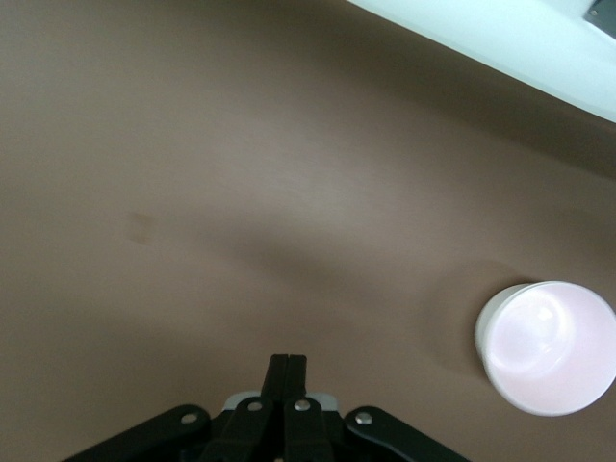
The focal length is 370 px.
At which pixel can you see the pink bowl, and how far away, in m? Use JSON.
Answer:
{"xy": [551, 348], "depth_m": 0.371}

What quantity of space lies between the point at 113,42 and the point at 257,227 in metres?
0.223

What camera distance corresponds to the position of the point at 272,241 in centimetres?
37.0

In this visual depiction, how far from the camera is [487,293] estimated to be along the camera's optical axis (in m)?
0.373

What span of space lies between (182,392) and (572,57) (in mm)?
507

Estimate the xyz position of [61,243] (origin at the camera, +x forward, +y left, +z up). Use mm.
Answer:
(370, 250, -9)

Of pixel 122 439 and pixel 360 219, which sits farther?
pixel 360 219

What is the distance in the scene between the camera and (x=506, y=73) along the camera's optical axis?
0.354 m

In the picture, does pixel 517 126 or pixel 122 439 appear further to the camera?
pixel 517 126

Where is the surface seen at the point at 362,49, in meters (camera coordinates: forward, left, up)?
(0.353, -0.049, 0.176)

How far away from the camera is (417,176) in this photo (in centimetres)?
36.3

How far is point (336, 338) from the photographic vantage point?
0.379 meters

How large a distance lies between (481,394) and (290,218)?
10.59 inches

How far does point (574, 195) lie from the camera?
363mm

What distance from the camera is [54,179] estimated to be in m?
0.364

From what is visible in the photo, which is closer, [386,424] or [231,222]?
[386,424]

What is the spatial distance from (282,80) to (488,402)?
38.7 centimetres

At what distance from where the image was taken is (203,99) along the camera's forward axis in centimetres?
35.7
